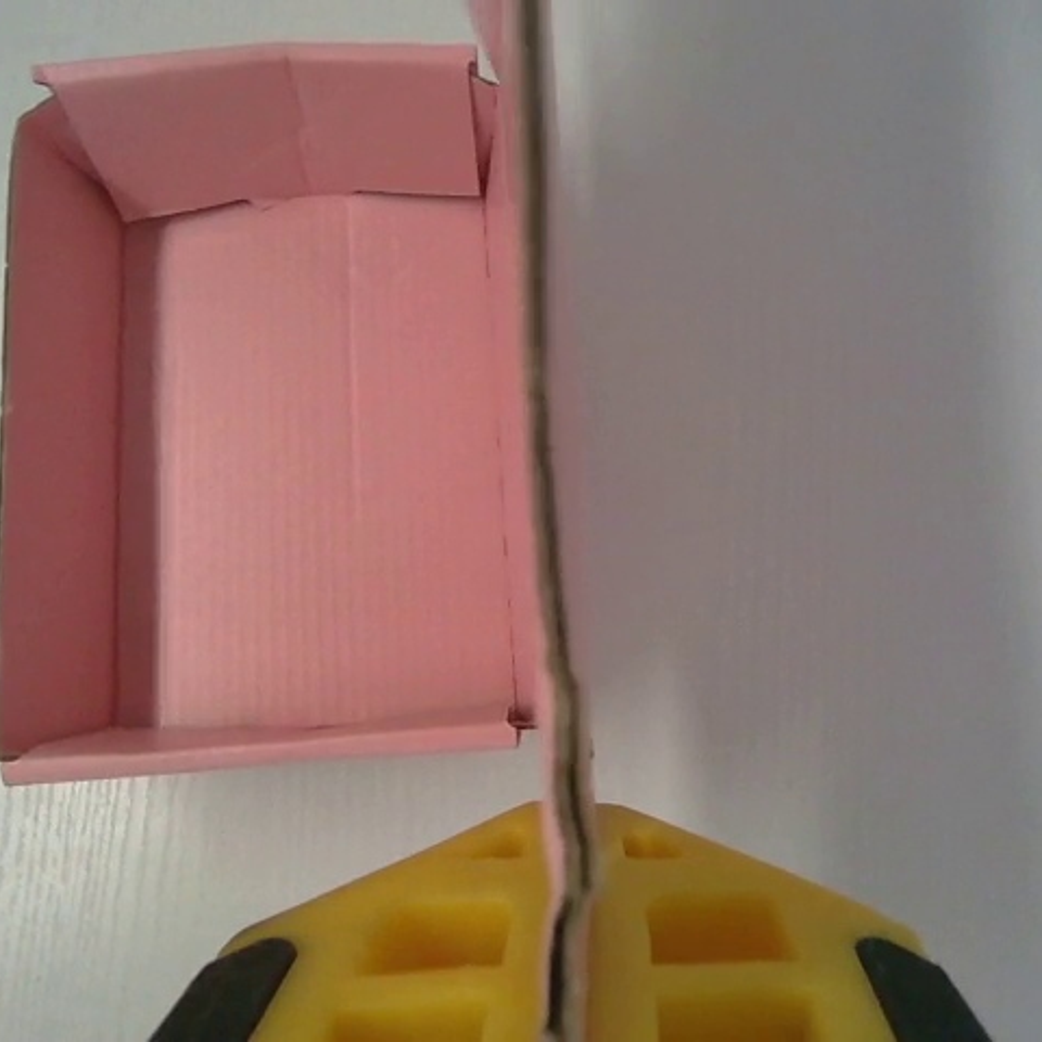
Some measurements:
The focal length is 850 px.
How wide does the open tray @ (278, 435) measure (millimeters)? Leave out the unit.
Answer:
117
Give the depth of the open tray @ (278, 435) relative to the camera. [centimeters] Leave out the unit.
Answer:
21.8
